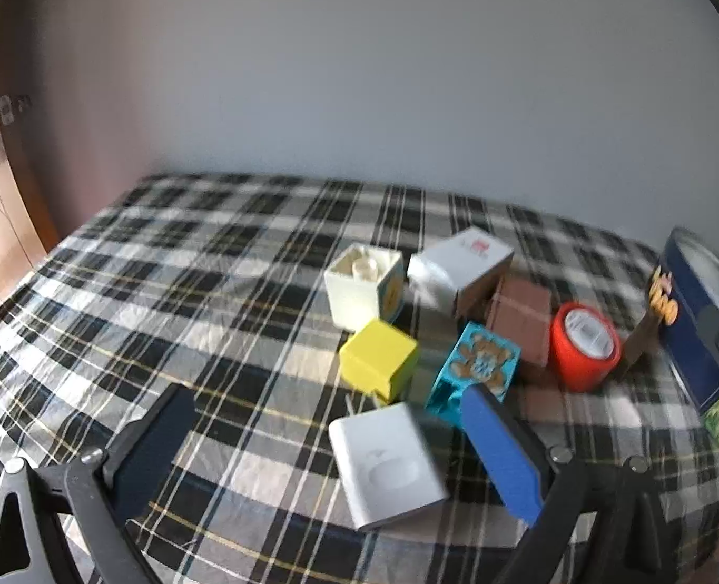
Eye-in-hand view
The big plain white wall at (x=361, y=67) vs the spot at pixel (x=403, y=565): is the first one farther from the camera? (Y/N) Y
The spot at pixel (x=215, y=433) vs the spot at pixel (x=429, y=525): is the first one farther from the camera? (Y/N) Y
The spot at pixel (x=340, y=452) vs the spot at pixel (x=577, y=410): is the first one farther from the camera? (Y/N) N
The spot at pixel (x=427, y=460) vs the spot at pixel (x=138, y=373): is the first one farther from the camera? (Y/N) N
